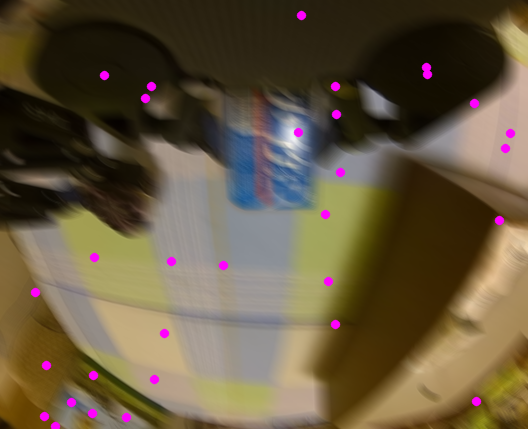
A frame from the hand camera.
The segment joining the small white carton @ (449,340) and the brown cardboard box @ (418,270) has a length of nineteen centimetres.
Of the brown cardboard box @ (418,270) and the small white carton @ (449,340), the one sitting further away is the small white carton.
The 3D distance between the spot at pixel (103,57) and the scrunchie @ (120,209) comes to twelve centimetres.
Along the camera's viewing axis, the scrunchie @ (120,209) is fourteen centimetres out.
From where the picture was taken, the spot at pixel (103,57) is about four centimetres away.
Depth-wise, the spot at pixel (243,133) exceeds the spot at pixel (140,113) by five centimetres.
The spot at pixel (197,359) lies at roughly thirty-two centimetres from the camera.
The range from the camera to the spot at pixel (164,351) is thirty-two centimetres.
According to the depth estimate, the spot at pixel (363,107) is seven centimetres from the camera.
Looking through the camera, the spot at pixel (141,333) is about thirty-one centimetres away.
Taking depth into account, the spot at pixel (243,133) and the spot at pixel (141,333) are thirty-four centimetres apart.
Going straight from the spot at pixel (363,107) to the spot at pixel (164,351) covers forty centimetres.
